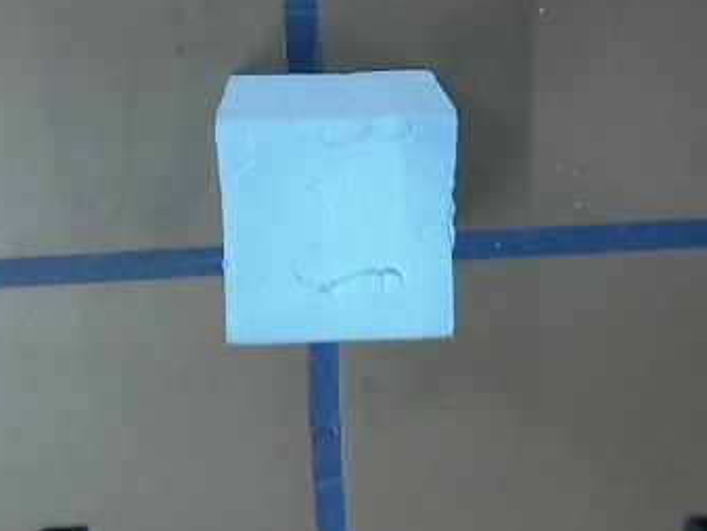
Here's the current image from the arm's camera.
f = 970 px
When the spot at pixel x=672, y=329 and the spot at pixel x=231, y=222 are compared by camera distance, the farther is the spot at pixel x=672, y=329.
Along the camera's viewing axis, the spot at pixel x=645, y=126 is two hundred sixty-seven millimetres out.
The z-distance from the camera to the spot at pixel x=572, y=168 is two hundred seventy-one millimetres.
From the lens, the spot at pixel x=632, y=159 is about two hundred seventy-one millimetres away.
Looking through the camera, the spot at pixel x=632, y=452 is about three hundred six millimetres away.
Measured point to point, the spot at pixel x=672, y=329 and the spot at pixel x=632, y=159 are fifty-four millimetres apart.
The spot at pixel x=231, y=222 and the spot at pixel x=9, y=197 are eighty millimetres apart.
The distance from the camera to the spot at pixel x=9, y=197 comes out to two hundred sixty-six millimetres.
